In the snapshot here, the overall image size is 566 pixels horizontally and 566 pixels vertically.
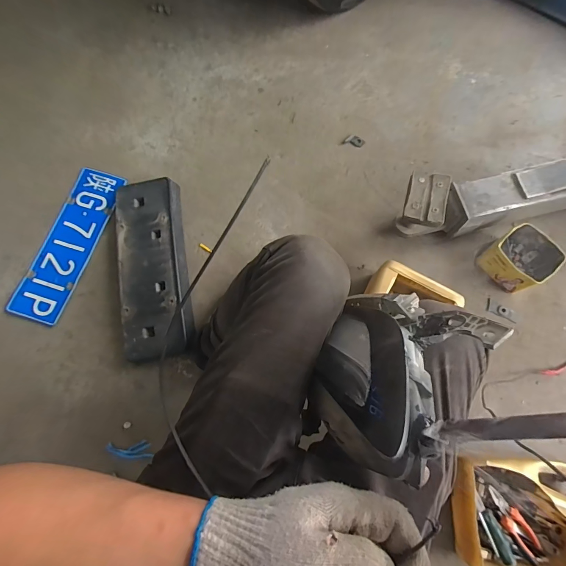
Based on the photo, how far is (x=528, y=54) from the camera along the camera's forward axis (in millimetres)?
1019

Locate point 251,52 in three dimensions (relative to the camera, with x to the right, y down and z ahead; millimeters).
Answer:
(-101, -739, 1023)

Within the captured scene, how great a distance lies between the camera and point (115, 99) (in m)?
0.996

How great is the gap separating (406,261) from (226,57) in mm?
857

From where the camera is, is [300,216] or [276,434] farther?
[300,216]

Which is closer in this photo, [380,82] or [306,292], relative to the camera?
[306,292]

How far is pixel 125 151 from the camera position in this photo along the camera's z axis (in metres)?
0.929

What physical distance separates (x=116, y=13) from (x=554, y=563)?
192.3 cm

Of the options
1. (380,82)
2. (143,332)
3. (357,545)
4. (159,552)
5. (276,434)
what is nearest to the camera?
(357,545)

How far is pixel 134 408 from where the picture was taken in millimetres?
793

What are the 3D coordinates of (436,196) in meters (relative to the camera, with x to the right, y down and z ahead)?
(0.337, -0.188, 0.681)

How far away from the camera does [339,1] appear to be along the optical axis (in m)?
0.964

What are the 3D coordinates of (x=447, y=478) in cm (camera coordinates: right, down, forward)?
(18.2, 21.5, 34.0)

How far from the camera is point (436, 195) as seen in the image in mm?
683

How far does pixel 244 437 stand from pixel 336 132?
877 mm

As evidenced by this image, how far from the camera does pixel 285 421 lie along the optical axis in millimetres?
351

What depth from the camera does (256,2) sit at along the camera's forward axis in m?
1.068

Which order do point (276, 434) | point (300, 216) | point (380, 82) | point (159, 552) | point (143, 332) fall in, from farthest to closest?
1. point (380, 82)
2. point (300, 216)
3. point (143, 332)
4. point (276, 434)
5. point (159, 552)

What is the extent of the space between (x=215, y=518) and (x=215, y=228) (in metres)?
0.754

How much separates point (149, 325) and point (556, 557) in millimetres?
1014

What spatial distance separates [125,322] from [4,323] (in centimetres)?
35.7

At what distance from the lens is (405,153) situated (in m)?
0.916

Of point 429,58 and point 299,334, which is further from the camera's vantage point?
point 429,58
